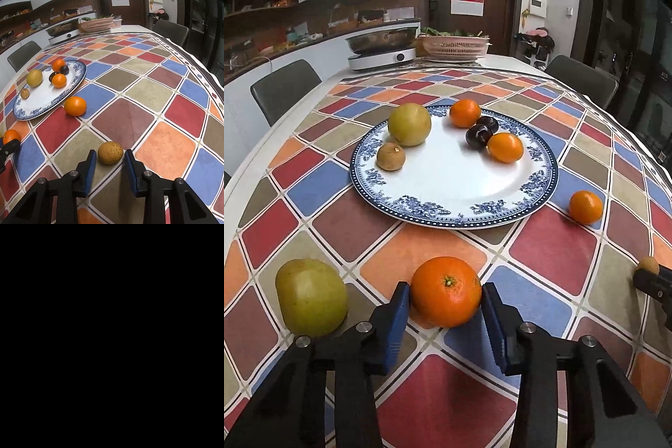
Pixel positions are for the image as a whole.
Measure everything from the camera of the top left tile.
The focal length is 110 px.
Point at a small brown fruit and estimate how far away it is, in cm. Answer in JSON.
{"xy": [111, 152], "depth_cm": 10.9}
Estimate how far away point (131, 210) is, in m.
0.090
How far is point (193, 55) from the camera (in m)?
0.267
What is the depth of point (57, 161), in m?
0.130
